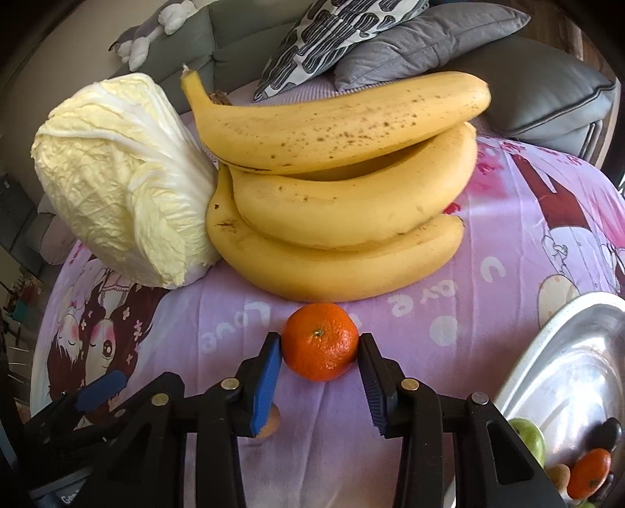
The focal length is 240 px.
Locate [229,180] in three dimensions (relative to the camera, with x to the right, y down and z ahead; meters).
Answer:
(-0.054, -0.059, 0.133)

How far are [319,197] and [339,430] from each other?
4.76 inches

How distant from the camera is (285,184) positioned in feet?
0.378

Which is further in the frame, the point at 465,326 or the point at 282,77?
the point at 282,77

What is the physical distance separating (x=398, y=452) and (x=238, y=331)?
0.400 feet

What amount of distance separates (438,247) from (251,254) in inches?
4.45

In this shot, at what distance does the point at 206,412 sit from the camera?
6.1cm

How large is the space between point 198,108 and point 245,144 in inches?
1.63

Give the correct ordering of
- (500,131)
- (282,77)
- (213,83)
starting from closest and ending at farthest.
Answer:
(500,131) < (282,77) < (213,83)

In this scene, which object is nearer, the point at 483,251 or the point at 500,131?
the point at 483,251

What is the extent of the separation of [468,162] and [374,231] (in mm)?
78

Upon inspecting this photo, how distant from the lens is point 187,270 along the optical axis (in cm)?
15.2

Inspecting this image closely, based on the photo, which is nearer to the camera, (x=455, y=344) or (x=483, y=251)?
(x=455, y=344)

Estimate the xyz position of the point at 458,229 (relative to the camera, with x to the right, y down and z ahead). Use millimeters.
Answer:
(96, -31, 140)

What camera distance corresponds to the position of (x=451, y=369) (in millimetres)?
111

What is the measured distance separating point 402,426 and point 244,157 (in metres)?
0.129

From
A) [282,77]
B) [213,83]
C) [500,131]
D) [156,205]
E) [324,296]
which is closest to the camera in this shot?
[156,205]

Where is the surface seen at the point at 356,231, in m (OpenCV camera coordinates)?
(0.019, -0.021, 0.113)

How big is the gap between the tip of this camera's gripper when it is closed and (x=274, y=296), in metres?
0.046

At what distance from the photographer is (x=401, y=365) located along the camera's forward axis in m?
0.120

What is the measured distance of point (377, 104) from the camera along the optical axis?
0.089 m

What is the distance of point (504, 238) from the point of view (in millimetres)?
141

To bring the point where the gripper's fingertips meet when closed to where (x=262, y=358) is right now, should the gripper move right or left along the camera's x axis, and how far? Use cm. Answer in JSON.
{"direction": "left", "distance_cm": 2.4}

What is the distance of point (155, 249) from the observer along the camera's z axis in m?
0.087

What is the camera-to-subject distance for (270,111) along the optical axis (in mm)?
92

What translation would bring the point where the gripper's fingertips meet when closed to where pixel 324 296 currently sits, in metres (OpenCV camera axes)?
(0.003, -0.024, 0.010)

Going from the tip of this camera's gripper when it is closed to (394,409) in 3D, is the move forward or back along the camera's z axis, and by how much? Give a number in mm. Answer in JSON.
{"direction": "back", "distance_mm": 60}
